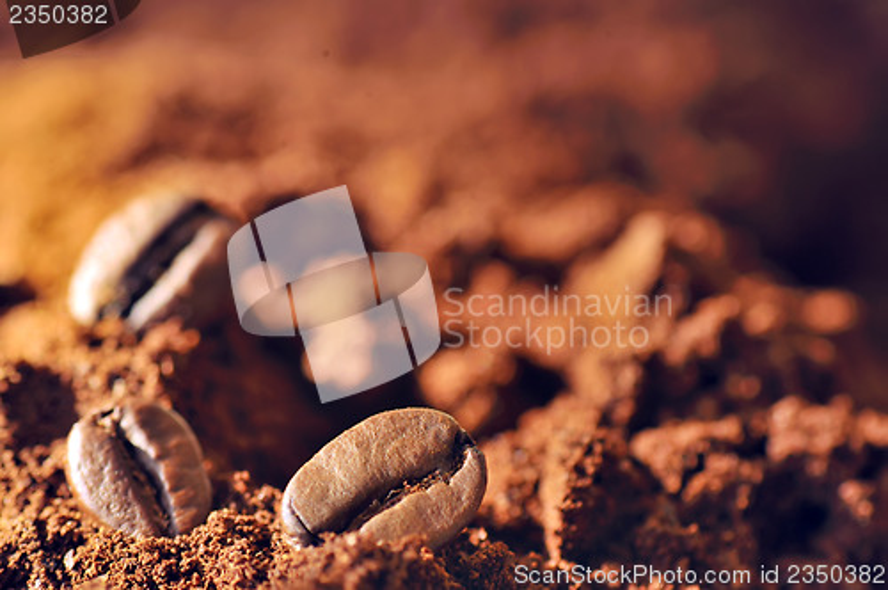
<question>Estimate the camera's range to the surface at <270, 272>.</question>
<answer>73 millimetres.</answer>
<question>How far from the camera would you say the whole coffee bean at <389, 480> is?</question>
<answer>56 millimetres.</answer>
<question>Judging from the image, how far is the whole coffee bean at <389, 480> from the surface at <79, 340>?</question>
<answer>26 millimetres.</answer>
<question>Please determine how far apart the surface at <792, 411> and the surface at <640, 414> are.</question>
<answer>10 millimetres.</answer>
